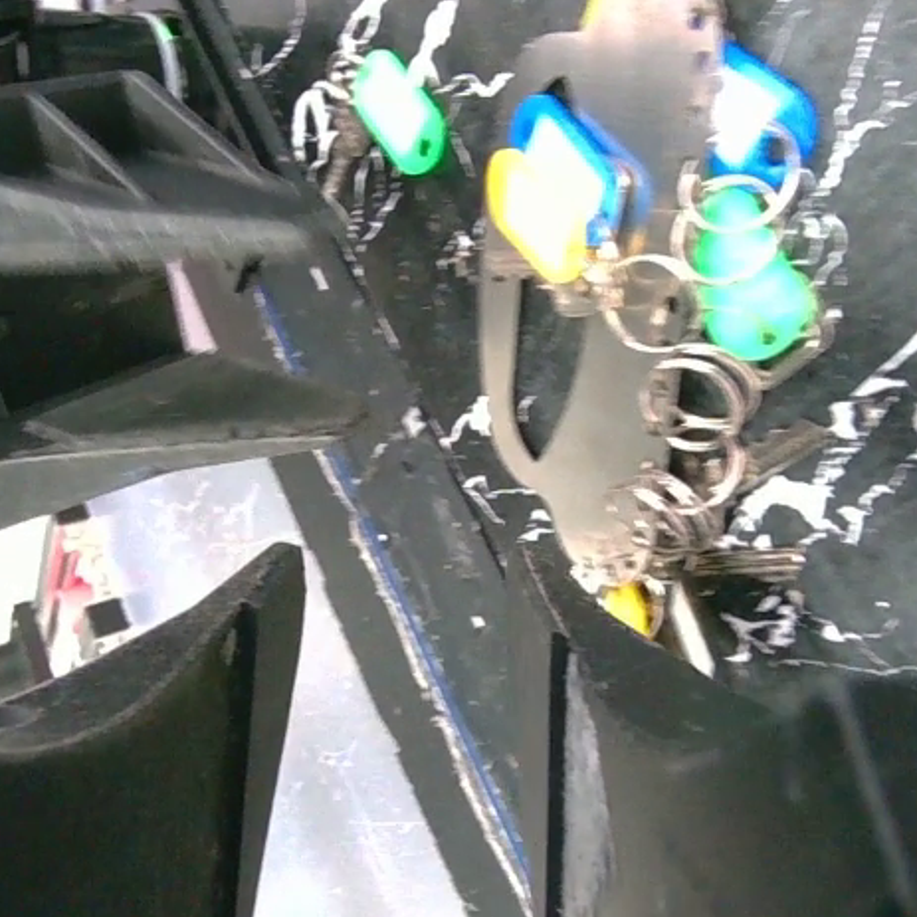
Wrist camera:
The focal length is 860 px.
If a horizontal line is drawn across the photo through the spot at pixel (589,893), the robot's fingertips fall above it.
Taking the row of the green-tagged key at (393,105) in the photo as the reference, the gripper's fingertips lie below it.
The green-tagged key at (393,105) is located 18.0 cm from the end effector's fingertips.
